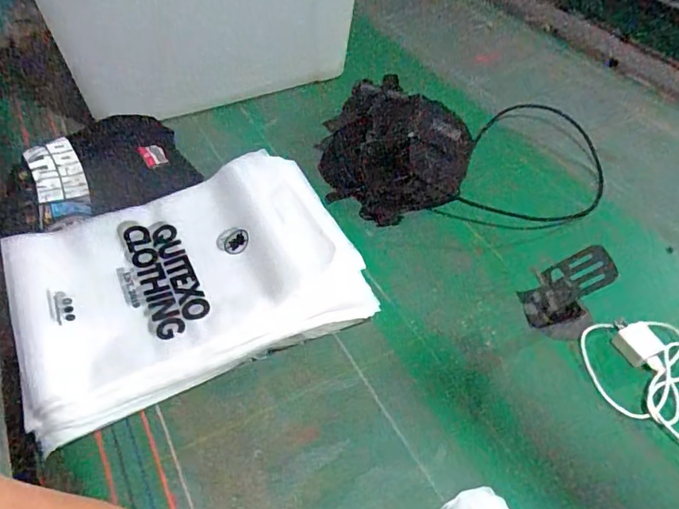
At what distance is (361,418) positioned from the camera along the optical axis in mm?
557

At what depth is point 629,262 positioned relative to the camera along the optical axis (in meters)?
0.724

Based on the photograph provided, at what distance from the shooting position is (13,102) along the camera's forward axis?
906mm

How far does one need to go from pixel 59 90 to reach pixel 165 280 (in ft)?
1.550

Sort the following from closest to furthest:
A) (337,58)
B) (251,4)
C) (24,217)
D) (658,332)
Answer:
1. (658,332)
2. (251,4)
3. (24,217)
4. (337,58)

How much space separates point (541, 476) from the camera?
0.526 metres

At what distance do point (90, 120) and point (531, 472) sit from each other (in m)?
0.871

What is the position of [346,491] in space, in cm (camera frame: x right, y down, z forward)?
(0.7, 23.7, 50.7)

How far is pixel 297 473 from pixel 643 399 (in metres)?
0.390

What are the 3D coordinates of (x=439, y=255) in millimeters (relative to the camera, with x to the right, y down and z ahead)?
(146, 2, 736)

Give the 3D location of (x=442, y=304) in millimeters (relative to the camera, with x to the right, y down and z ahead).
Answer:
(135, 65, 668)

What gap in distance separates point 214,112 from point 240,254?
46.1 cm

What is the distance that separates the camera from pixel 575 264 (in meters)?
0.609

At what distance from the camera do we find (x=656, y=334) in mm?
620

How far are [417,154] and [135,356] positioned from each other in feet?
1.672

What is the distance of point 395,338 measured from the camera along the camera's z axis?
24.85 inches

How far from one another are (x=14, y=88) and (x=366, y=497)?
884 mm

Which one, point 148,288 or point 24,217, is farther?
point 24,217

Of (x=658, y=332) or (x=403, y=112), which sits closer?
(x=658, y=332)

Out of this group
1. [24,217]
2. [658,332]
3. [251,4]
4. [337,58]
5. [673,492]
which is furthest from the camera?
[337,58]

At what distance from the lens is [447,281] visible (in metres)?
0.696

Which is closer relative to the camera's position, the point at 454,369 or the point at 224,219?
the point at 454,369

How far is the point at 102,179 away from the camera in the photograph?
36.58 inches
